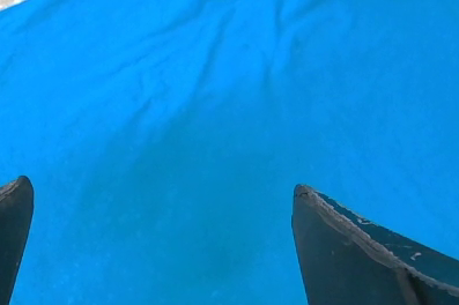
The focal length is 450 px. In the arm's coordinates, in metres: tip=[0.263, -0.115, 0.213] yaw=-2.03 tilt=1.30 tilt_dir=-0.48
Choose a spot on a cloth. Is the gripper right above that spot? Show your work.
Cloth: pixel (222, 67)
Going straight down, the gripper lands at: (149, 273)
Error right in the picture: about 0.058 m
Error up in the picture: about 0.177 m
Picture right, in the arm's axes = (cos(yaw), sin(yaw)) = (cos(-2.03), sin(-2.03)) = (-0.443, -0.896)
Picture up, in the arm's axes = (-sin(yaw), cos(yaw)) = (0.896, -0.443)
Move = error right * picture right + error up * picture up = 0.058 * (-0.443, -0.896) + 0.177 * (0.896, -0.443) = (0.133, -0.130) m
Target = tip + move = (0.263, -0.115) + (0.133, -0.130) = (0.396, -0.245) m
Length of the move = sqrt(0.133^2 + (-0.130)^2) = 0.186 m
Lined up (within 0.02 m)? 0.186 >= 0.02, so no
